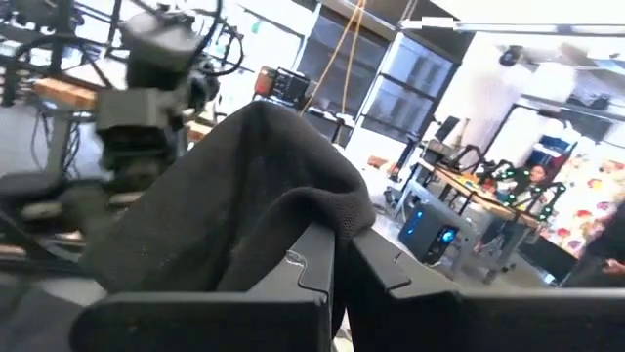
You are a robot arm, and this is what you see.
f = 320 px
Q: What's the z-distance of the point at <324, 85> from the camera? (Unit: m) A rough figure will do.
A: 4.9
Q: Out of the point at <14, 265> and the point at <604, 23>, which one is the farther away?
A: point at <604, 23>
Q: Tell me how far into the scene the point at <458, 162> sits, measured from the camera. (Unit: m) A rough figure will do.
A: 4.0
Q: farther from camera: the point at <193, 52> or the point at <482, 110>?
A: point at <482, 110>
Q: Say the depth of the point at <509, 270>. (Unit: m) A rough figure will do.
A: 3.8
Q: How far is the point at <509, 270> located from the point at <482, 110>? (Unit: m) A rough figure will do.
A: 2.6
